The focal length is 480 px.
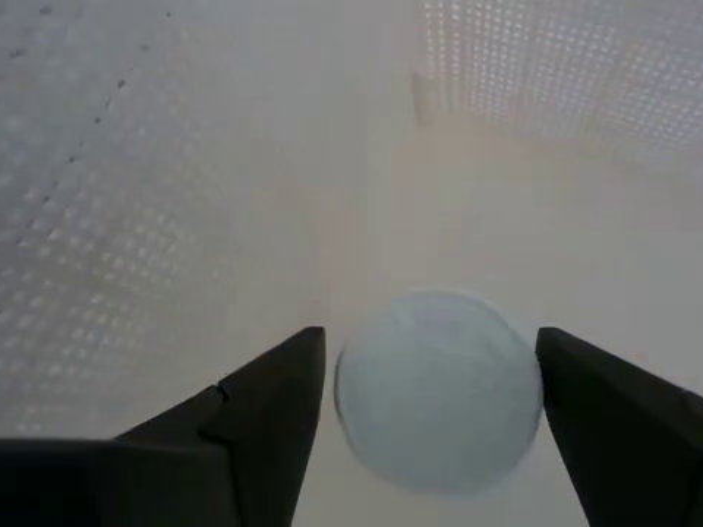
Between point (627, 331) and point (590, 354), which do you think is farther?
point (627, 331)

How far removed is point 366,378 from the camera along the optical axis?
9.5cm

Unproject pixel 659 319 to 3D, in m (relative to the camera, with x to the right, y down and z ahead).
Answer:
(0.123, 0.022, 0.183)

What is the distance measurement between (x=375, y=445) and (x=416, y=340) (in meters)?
0.02

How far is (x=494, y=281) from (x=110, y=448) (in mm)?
178

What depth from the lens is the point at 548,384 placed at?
95 mm

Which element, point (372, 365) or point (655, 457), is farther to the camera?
point (372, 365)

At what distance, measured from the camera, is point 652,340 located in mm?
181

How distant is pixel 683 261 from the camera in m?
0.19

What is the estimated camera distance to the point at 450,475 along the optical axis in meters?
0.09

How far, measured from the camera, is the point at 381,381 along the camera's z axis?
0.10 meters

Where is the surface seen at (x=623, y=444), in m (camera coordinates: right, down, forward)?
(0.042, 0.028, 0.070)

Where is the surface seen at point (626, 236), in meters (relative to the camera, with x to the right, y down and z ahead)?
(0.114, -0.011, 0.191)

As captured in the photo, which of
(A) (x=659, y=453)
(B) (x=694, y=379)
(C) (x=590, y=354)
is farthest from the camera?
(B) (x=694, y=379)

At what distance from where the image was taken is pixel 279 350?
9.3 cm

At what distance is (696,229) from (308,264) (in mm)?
156

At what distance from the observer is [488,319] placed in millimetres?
95

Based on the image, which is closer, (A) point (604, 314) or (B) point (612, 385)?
(B) point (612, 385)

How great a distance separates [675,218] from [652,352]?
0.05 metres

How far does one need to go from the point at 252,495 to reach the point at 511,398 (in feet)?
0.17

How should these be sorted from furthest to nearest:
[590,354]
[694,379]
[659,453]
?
[694,379] > [590,354] > [659,453]

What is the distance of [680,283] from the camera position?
18.5 cm
